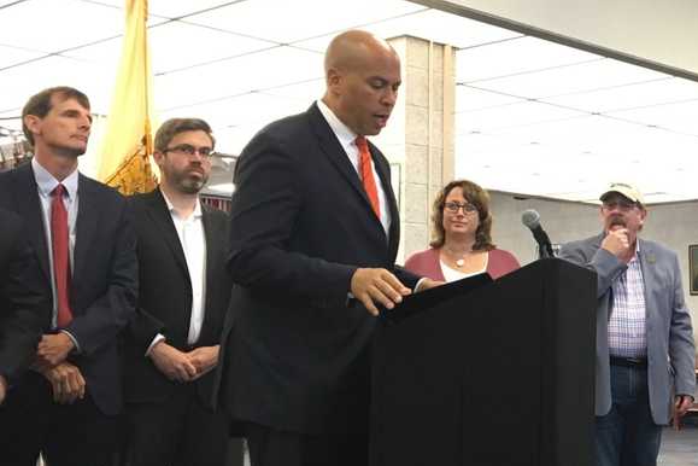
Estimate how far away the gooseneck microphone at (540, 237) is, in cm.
256.2
